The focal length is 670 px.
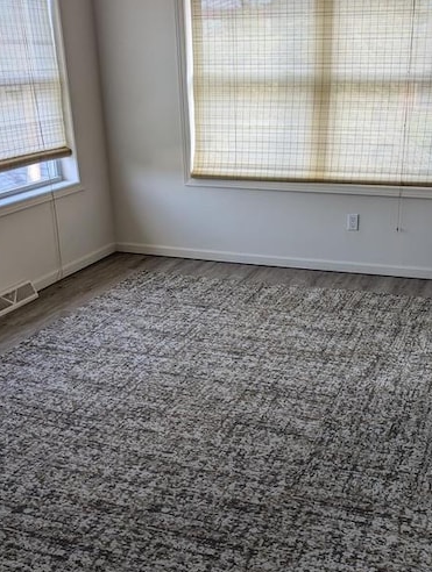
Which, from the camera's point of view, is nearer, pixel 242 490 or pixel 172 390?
pixel 242 490

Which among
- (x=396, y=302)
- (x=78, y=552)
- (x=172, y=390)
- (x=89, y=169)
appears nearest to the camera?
(x=78, y=552)

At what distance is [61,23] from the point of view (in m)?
4.62

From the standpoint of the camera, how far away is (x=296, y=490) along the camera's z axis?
2.38m

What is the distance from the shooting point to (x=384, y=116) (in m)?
4.40

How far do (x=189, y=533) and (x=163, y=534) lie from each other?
8 centimetres

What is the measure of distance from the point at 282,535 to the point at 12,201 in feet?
9.63

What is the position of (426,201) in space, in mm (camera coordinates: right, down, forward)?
(1399, -558, 4428)

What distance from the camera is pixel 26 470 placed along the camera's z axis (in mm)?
2586

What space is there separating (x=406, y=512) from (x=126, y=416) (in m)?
1.28

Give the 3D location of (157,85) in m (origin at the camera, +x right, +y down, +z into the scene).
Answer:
(-0.40, -1.42, 4.95)

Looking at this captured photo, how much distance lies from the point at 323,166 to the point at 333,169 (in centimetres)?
8

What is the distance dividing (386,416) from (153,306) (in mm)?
1852

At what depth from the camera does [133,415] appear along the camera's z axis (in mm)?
2948

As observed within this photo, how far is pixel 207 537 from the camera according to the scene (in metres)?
2.16

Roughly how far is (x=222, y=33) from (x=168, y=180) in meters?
1.10

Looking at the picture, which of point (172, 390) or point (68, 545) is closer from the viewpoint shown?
point (68, 545)

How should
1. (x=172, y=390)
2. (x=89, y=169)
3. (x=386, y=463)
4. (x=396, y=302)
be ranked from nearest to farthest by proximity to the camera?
(x=386, y=463) < (x=172, y=390) < (x=396, y=302) < (x=89, y=169)

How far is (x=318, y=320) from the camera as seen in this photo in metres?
3.94

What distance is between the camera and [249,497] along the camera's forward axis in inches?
92.8

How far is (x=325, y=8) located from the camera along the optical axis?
4360 millimetres

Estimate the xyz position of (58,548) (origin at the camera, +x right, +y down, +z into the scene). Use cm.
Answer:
(-50, 84, 215)

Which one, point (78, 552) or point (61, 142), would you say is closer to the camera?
point (78, 552)
